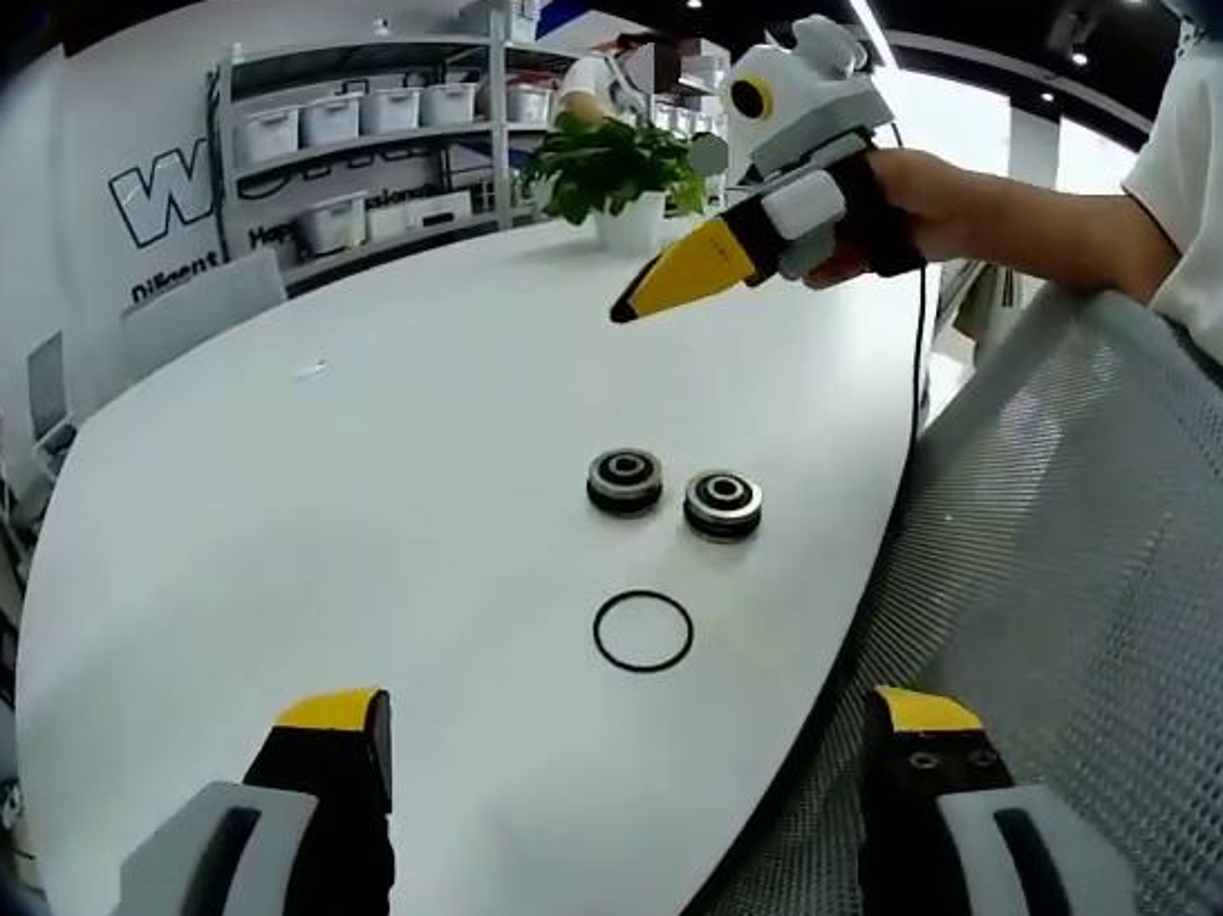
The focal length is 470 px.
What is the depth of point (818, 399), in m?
0.382
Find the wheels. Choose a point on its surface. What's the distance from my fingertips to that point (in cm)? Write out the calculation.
Where the fingertips would meet: pixel (659, 703), depth ~ 11.6 cm
Wheels: pixel (628, 480), depth ~ 26.2 cm
Forward = object depth - fingertip depth = 26.2 - 11.6 = 14.6 cm
Right of the fingertips ~ -1.4 cm
Down from the fingertips ~ -5.9 cm
Total distance = sqrt(forward**2 + right**2 + down**2) = sqrt(14.6**2 + (-1.4)**2 + (-5.9)**2) = 15.8 cm
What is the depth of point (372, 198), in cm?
203.7
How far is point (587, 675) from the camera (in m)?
0.187
